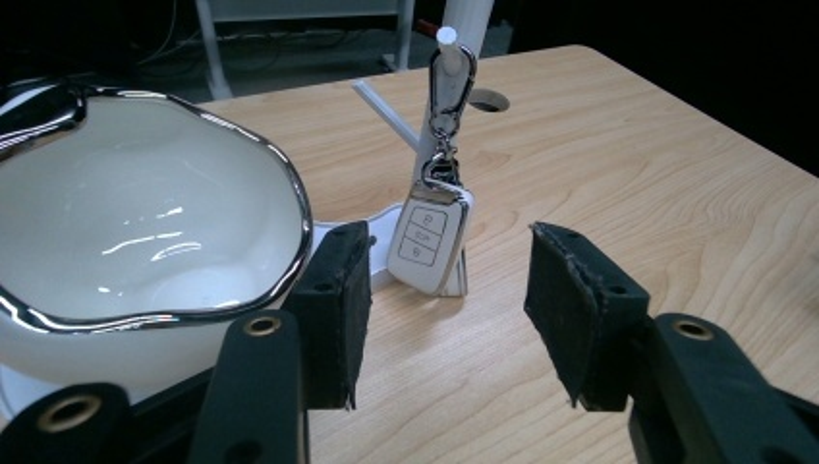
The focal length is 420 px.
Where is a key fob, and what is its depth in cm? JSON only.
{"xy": [433, 221], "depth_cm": 22.5}
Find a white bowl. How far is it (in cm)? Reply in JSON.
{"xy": [157, 221], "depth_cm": 22.1}
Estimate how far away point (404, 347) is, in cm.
24.4
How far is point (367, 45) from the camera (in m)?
2.002
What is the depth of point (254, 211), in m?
0.238
